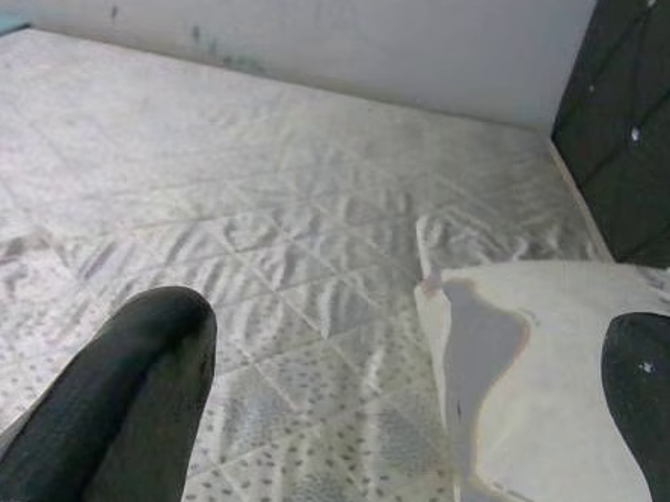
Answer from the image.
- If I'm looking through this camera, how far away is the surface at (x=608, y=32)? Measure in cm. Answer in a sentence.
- From the viewpoint of this photo, the surface at (x=608, y=32) is 113.1 cm away.
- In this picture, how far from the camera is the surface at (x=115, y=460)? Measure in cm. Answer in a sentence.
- From the viewpoint of this photo, the surface at (x=115, y=460) is 6.6 cm away.
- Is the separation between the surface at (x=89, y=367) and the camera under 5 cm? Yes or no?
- No.
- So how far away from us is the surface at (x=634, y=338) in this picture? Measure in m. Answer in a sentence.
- From the lens, the surface at (x=634, y=338) is about 0.092 m away.
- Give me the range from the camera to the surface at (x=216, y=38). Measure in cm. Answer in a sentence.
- The distance between the lens and the surface at (x=216, y=38) is 138.8 cm.
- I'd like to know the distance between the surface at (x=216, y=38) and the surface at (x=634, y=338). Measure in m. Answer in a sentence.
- distance from the surface at (x=216, y=38) to the surface at (x=634, y=338) is roughly 1.413 m
